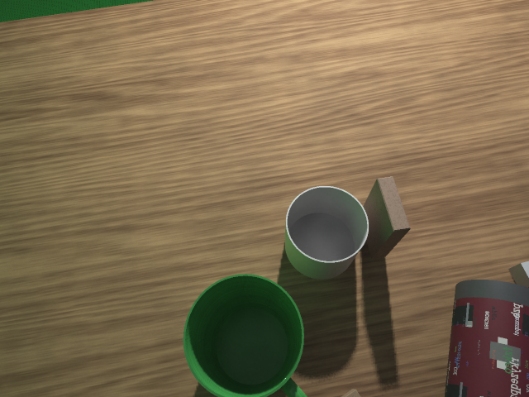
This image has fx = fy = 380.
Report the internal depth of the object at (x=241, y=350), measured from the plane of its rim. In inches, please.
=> 3.7
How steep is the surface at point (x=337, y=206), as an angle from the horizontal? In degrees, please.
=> 90
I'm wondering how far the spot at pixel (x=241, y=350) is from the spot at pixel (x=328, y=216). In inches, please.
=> 6.1
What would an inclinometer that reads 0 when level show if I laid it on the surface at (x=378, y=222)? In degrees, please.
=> 90
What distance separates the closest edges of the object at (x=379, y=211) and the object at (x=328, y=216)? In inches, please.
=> 0.4
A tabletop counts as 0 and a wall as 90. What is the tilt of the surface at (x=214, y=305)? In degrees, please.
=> 87
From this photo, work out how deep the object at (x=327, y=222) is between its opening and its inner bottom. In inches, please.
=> 2.3
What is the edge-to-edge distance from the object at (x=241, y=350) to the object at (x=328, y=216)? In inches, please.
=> 1.6
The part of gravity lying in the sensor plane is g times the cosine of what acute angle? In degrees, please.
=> 65
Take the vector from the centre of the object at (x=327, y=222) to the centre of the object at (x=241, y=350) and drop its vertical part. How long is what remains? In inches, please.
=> 4.6
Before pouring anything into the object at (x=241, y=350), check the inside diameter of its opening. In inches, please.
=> 3.1
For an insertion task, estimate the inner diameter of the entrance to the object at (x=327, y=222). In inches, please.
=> 2.7
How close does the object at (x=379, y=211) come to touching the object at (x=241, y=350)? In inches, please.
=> 4.0
